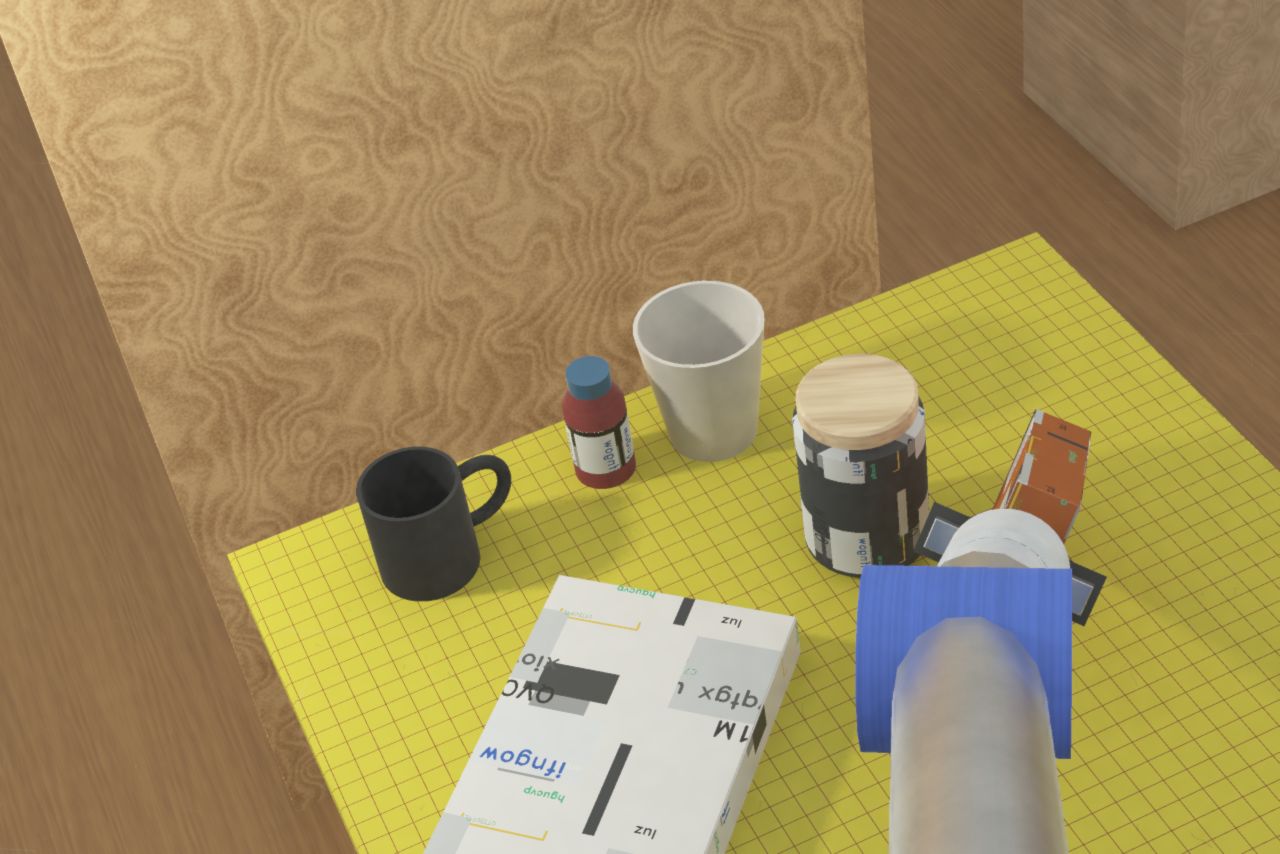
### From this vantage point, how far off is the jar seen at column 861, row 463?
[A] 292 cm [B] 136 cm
B

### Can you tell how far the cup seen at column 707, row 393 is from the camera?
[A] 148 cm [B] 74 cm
A

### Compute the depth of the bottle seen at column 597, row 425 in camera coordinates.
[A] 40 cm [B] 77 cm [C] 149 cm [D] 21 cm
C

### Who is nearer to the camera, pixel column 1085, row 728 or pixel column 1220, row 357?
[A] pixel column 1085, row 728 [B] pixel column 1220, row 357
A

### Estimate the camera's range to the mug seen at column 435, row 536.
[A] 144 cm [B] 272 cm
A

